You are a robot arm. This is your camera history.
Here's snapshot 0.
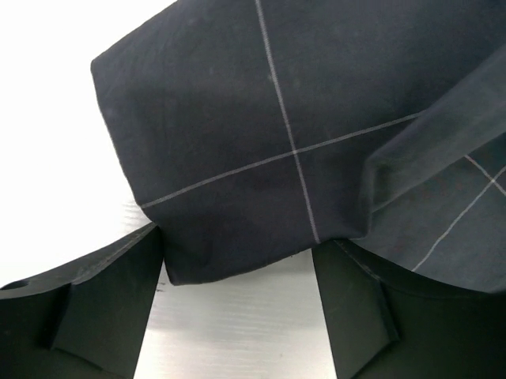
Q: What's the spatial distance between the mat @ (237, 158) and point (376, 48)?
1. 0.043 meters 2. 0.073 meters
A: 2
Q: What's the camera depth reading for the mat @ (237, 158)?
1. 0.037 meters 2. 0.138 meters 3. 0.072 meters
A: 2
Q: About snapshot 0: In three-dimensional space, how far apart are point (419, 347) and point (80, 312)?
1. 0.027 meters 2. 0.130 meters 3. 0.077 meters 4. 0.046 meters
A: 3
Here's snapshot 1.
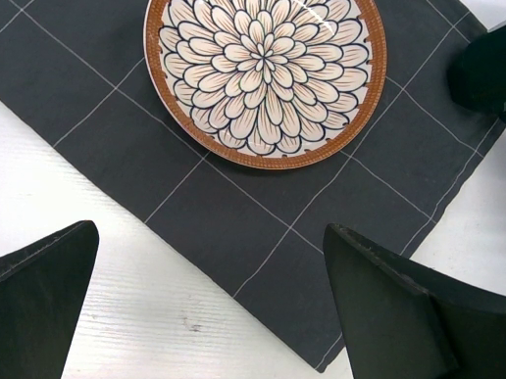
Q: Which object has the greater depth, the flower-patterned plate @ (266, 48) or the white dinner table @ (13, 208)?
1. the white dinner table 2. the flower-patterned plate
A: 2
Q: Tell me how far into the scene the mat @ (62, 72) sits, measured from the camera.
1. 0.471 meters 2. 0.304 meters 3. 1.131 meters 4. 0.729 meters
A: 2
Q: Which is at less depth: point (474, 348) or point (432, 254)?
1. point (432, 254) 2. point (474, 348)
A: 2
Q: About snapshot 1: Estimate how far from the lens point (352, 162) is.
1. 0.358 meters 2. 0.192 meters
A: 1
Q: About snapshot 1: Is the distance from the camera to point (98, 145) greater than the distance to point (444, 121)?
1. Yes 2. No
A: 2
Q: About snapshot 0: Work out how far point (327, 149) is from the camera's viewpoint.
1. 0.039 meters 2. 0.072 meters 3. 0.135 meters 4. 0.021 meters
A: 3
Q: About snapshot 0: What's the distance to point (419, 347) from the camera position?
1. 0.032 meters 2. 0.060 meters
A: 2
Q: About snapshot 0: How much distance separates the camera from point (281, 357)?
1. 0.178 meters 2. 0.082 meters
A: 1
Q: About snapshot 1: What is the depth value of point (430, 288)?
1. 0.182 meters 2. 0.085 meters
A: 2
